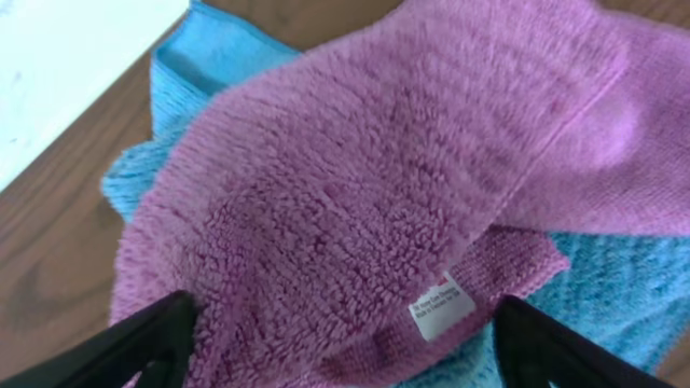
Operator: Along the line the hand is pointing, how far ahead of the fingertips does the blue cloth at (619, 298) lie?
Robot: 1.0 centimeters.
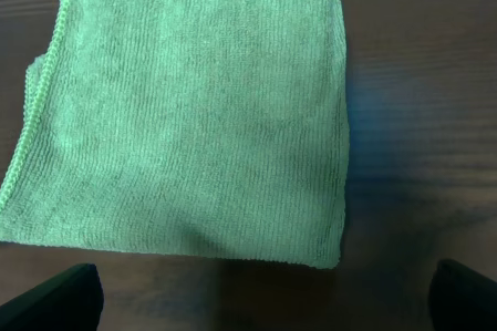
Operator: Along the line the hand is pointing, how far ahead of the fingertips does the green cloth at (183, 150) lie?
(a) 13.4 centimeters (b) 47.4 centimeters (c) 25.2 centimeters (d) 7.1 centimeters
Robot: (d)
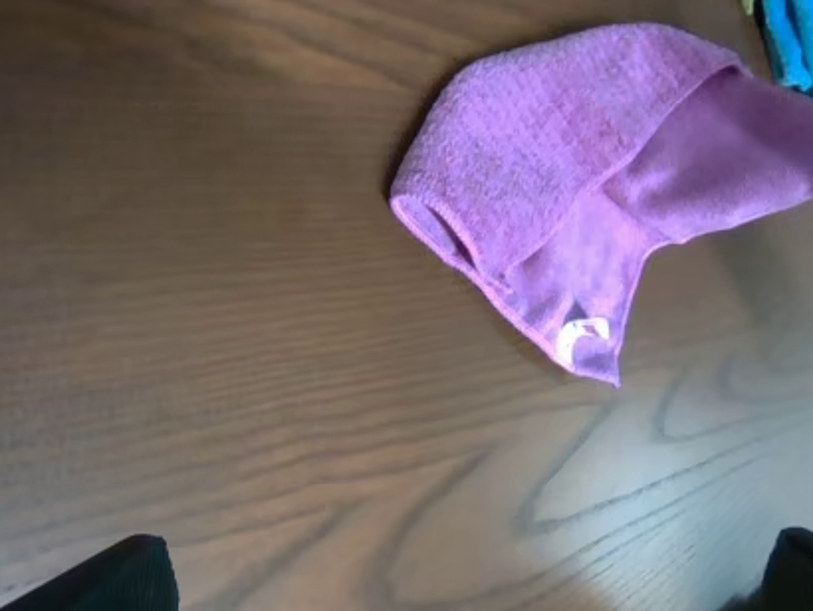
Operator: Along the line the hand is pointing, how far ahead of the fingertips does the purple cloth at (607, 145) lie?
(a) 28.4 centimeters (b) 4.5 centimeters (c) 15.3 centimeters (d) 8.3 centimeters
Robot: (a)
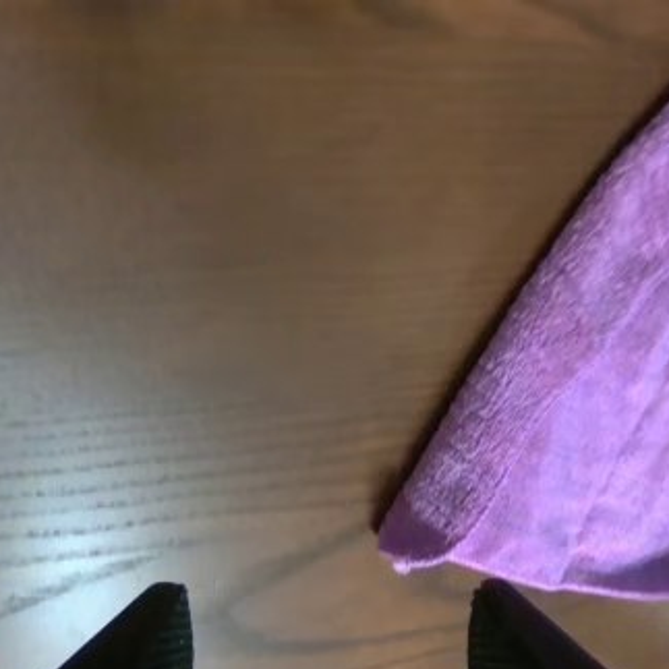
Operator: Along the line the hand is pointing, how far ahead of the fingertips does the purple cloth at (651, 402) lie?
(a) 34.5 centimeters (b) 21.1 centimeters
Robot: (b)
